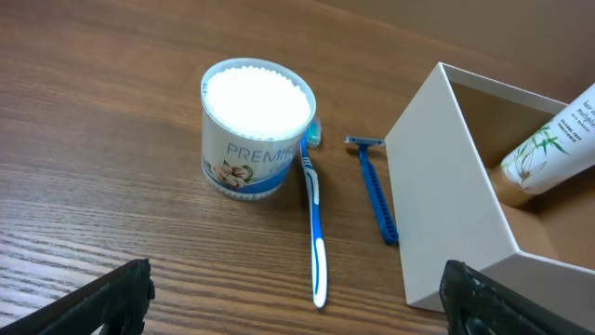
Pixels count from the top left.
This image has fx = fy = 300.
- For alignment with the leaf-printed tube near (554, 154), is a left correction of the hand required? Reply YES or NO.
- NO
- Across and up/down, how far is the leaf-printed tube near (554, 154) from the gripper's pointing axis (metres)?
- Right by 0.237 meters and down by 0.038 meters
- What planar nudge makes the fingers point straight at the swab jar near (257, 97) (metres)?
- Left by 0.028 meters and up by 0.024 meters
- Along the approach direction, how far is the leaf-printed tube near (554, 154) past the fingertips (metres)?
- 0.184 meters
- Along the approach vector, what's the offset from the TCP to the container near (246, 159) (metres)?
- 0.117 meters
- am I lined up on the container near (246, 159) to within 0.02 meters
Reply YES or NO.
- NO
